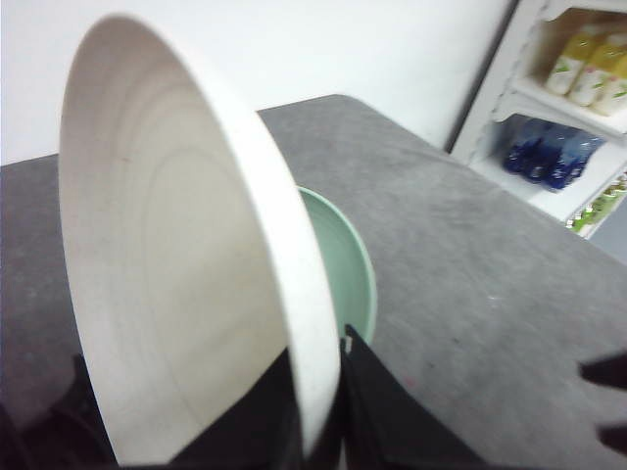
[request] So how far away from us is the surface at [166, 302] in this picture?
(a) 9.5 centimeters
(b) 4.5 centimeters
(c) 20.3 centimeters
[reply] (c)
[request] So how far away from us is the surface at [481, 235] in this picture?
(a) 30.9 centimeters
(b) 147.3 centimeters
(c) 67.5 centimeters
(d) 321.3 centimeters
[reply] (c)
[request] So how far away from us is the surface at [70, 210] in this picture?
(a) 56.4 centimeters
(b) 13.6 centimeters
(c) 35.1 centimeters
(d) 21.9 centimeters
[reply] (d)
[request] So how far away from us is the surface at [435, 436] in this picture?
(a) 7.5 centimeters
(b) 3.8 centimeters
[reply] (a)
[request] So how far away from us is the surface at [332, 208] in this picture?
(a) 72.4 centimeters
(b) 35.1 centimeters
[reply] (b)
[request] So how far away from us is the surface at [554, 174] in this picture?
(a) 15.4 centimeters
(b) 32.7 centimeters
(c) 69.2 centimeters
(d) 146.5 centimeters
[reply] (d)
